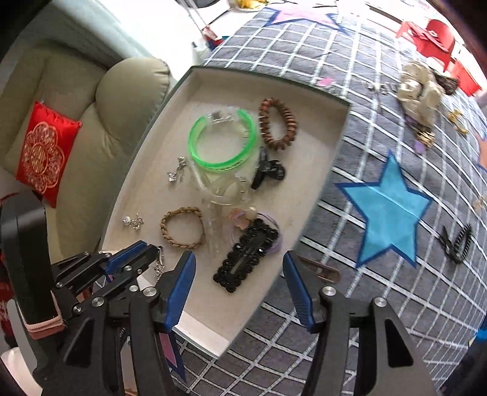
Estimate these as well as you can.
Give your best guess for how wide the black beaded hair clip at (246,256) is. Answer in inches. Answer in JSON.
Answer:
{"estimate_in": 1.2}
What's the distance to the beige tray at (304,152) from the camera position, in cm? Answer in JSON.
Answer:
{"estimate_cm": 18.0}
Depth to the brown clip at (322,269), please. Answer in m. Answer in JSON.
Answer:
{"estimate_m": 0.165}
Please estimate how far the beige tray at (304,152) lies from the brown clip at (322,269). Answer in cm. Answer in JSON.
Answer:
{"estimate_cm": 12.0}
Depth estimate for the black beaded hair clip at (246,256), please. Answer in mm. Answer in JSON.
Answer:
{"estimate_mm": 176}
